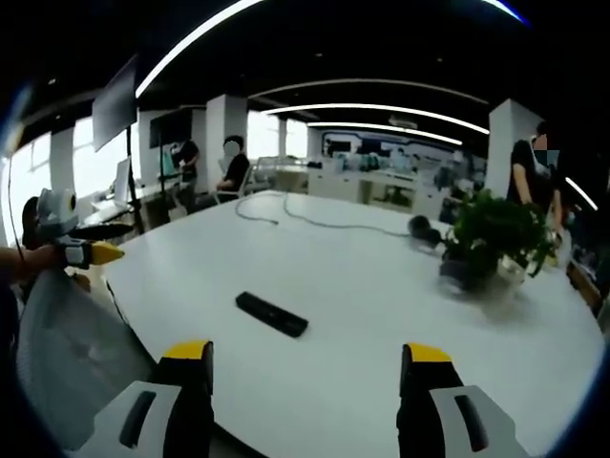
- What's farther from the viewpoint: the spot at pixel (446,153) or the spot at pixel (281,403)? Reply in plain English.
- That's the spot at pixel (446,153).
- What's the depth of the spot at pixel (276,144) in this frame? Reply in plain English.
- Roughly 527 centimeters from the viewpoint.
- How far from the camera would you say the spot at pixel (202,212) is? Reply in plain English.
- Approximately 93 centimeters.
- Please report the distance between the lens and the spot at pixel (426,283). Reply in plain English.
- Estimated at 43 centimeters.
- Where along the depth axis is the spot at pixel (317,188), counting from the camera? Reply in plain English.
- Roughly 286 centimeters.
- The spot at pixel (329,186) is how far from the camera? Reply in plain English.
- It's roughly 277 centimeters from the lens.
